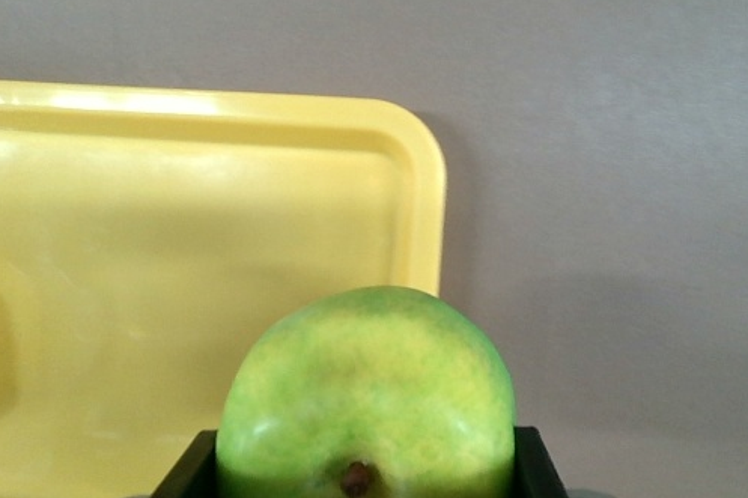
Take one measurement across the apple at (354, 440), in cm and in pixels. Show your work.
Real size ≈ 6.9 cm
Opposite edges: (217, 440), (512, 440)
Size in the image = 512 - 217 = 295 px
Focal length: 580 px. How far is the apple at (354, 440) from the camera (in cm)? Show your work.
Depth = focal length × real size / size in the image = 580 × 6.9 / 295 = 13.6 cm
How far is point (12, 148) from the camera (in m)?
0.312
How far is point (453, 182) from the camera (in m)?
0.294
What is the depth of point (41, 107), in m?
0.277
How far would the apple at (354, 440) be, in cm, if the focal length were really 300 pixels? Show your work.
Depth = focal length × real size / size in the image = 300 × 6.9 / 295 = 7.0 cm
